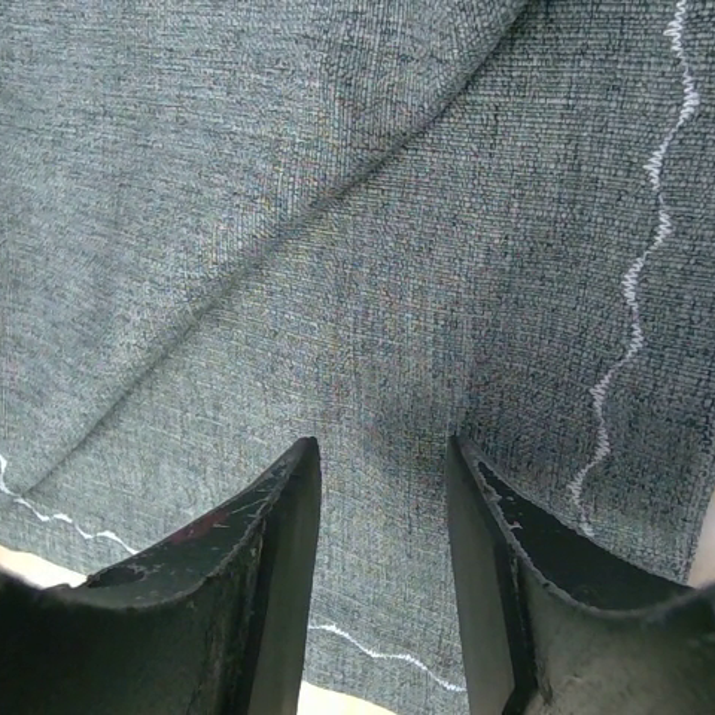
Forward gap along the approach axis between gripper tips and the cloth seen at <371, 224>, in cm? Round it. Answer: 3 centimetres
does the gripper's pointing line pass within 5 centimetres of the cloth seen at <371, 224> Answer: Yes
